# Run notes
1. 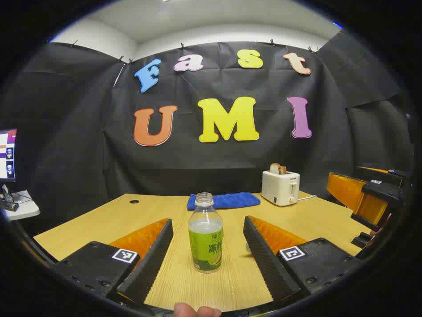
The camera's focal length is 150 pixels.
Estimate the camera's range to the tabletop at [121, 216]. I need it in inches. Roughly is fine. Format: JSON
{"estimate_in": 17}
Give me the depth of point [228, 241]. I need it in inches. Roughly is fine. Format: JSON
{"estimate_in": 12}
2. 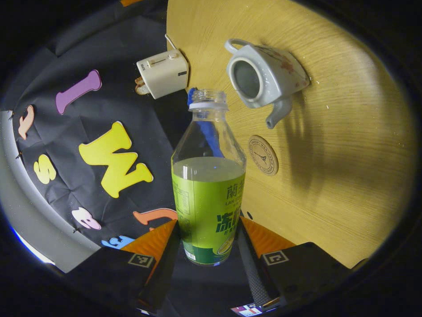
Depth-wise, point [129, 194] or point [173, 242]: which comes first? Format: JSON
{"estimate": "point [173, 242]"}
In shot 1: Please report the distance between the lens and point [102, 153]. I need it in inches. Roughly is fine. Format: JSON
{"estimate_in": 29}
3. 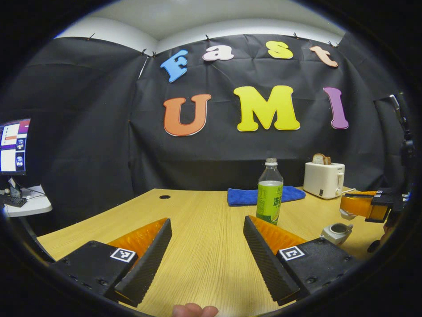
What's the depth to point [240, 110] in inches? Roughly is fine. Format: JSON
{"estimate_in": 27}
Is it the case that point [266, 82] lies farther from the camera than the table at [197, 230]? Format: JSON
{"estimate": true}
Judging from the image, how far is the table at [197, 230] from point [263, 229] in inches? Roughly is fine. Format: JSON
{"estimate_in": 10}
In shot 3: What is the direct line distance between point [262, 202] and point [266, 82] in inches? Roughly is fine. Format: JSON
{"estimate_in": 29}
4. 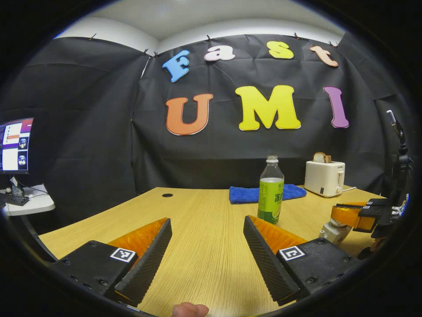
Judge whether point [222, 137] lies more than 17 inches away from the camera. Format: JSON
{"estimate": true}
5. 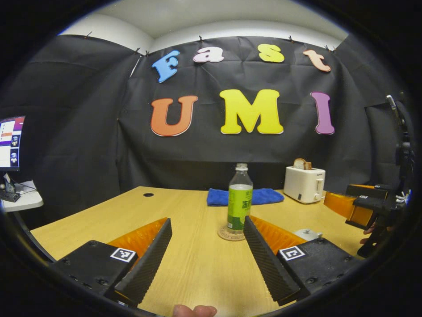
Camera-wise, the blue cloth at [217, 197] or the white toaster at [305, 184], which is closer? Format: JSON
{"estimate": "white toaster"}
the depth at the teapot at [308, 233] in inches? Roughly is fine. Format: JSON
{"estimate_in": 10}
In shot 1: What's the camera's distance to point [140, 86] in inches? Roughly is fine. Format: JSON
{"estimate_in": 33}
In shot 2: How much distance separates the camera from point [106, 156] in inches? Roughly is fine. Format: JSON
{"estimate_in": 21}
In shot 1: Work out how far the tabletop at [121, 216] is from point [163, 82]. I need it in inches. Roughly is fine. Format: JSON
{"estimate_in": 37}
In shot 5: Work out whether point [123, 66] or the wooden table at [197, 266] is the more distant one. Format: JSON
{"estimate": "point [123, 66]"}
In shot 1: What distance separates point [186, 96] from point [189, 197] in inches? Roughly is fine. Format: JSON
{"estimate_in": 26}
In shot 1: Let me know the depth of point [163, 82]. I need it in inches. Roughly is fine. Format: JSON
{"estimate_in": 33}
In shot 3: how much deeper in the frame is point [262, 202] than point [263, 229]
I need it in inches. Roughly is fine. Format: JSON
{"estimate_in": 7}
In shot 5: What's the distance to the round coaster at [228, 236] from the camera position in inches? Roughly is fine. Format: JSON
{"estimate_in": 12}
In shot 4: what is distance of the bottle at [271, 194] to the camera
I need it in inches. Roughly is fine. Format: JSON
{"estimate_in": 11}
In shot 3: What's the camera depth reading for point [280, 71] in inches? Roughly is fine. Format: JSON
{"estimate_in": 26}
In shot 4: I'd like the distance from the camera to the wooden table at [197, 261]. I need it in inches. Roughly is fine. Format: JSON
{"estimate_in": 7}
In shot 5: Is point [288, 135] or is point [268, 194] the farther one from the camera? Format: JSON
{"estimate": "point [288, 135]"}
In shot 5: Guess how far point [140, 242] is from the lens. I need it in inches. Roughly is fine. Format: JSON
{"estimate_in": 3}
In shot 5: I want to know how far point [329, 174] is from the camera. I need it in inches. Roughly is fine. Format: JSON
{"estimate_in": 24}
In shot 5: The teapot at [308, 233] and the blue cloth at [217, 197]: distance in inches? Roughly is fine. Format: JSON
{"estimate_in": 16}
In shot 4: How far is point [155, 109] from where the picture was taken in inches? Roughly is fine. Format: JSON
{"estimate_in": 32}
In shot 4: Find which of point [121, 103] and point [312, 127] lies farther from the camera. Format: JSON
{"estimate": "point [121, 103]"}
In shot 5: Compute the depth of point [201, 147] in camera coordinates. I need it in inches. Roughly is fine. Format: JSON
{"estimate_in": 29}
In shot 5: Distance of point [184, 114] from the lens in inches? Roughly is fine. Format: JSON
{"estimate_in": 30}
